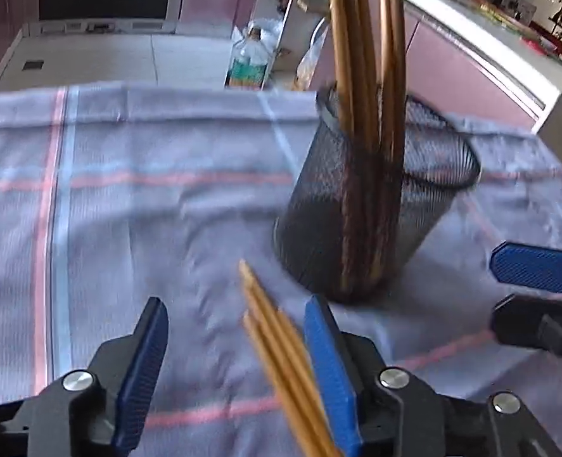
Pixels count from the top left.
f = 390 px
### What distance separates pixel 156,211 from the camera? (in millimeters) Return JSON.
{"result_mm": 221}

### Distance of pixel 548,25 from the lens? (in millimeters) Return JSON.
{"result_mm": 3241}

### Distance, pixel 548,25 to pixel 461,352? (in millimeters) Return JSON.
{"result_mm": 4871}

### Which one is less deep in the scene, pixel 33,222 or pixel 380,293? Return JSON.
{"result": "pixel 33,222"}

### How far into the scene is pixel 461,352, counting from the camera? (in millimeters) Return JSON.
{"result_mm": 216}

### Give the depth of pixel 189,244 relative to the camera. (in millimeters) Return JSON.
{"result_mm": 213}

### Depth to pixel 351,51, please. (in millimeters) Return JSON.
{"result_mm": 183}

